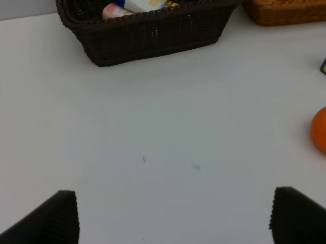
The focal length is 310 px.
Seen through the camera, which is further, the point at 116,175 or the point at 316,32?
the point at 316,32

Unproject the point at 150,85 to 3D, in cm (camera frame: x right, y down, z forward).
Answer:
(-2.0, -5.7, 51.1)

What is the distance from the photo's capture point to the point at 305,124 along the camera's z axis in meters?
0.47

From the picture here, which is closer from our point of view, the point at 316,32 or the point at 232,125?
the point at 232,125

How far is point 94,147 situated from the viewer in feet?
1.44

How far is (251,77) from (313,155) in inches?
6.43

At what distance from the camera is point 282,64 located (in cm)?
54.5

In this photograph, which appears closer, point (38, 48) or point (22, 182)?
point (22, 182)

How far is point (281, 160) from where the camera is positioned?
1.419ft

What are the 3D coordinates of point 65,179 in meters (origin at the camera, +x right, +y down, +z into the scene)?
(-0.127, 0.077, 0.410)

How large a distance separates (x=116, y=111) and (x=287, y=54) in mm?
324

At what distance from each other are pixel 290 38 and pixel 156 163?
36.5 centimetres

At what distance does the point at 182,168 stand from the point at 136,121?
10.3 cm

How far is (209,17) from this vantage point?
0.51 m

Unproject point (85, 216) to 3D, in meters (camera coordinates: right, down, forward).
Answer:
(-0.093, 0.118, 0.380)

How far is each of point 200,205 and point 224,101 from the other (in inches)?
6.99

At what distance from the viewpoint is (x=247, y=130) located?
46.1cm

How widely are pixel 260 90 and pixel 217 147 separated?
0.14m

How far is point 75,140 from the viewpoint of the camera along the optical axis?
446 millimetres

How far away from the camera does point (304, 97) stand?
501 mm

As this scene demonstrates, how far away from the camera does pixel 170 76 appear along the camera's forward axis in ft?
1.72
